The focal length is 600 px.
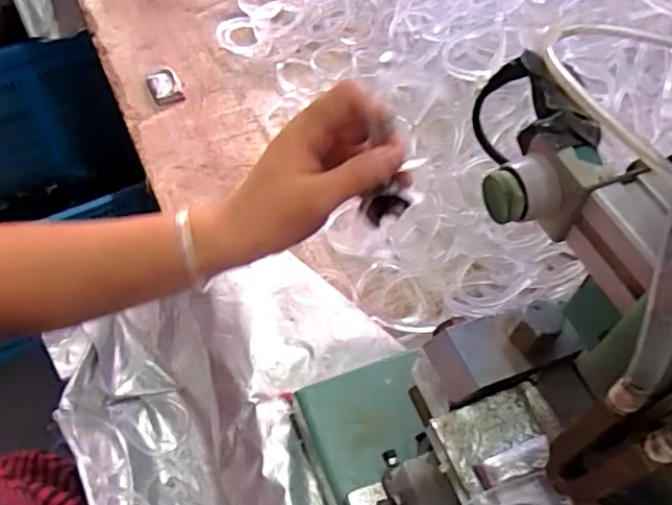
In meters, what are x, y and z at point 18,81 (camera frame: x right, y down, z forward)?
(-0.671, -0.360, 1.250)

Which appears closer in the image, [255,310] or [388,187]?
[388,187]

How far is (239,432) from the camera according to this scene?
438 millimetres

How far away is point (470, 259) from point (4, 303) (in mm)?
351

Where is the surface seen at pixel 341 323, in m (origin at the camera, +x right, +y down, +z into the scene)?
(0.004, 0.056, 0.473)

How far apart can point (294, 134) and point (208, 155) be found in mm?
240

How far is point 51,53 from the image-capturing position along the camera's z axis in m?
1.225

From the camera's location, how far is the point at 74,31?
3.490 ft

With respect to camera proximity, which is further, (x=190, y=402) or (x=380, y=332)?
(x=190, y=402)

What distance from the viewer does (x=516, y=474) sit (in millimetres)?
241

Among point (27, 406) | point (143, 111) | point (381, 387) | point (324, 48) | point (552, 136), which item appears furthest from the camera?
point (27, 406)

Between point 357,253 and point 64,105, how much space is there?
107.5 cm

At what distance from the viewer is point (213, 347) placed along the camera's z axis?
0.460 m

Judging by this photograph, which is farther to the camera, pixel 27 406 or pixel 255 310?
pixel 27 406

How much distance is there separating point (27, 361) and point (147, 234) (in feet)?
3.070

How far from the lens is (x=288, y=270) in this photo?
1.608ft

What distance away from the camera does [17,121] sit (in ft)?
4.328

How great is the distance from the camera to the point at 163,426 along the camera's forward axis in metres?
0.542

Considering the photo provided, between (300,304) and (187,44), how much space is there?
374 millimetres

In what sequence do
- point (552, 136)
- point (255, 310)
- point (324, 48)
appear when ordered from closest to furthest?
point (552, 136)
point (255, 310)
point (324, 48)

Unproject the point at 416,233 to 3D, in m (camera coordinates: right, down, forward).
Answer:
(0.070, -0.017, 0.528)

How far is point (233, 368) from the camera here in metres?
0.448

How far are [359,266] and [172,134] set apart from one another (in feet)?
0.780
